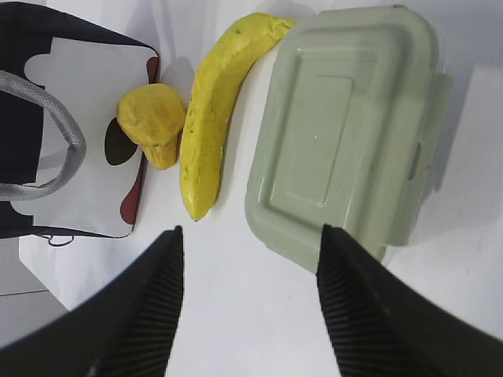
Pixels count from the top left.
Suppose a toy car drives from the sage-lidded lunch box near x=358, y=94 straight to the photo's left side. Does it have to cross the middle of the photo?
=> Yes.
Would the sage-lidded lunch box near x=358, y=94 mostly fit inside a crop of the image's right half?
=> Yes.
